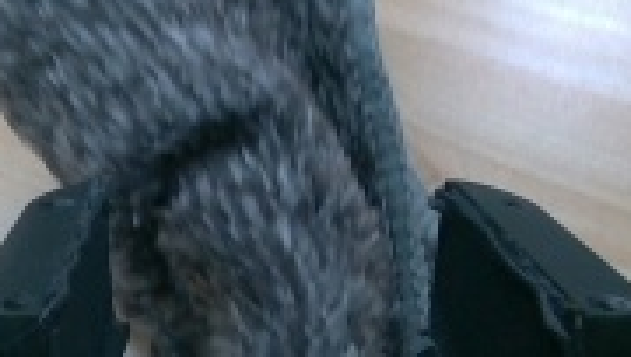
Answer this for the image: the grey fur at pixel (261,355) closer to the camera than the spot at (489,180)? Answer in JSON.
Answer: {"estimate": true}
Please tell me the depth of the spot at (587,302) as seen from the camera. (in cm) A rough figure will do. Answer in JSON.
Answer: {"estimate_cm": 7}
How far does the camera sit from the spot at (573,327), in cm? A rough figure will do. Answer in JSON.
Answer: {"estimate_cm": 7}
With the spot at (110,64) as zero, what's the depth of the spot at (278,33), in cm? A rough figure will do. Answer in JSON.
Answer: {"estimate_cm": 2}
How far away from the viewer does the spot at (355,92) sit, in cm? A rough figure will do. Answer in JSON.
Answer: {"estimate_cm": 12}
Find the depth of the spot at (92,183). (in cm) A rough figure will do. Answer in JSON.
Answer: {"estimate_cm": 9}
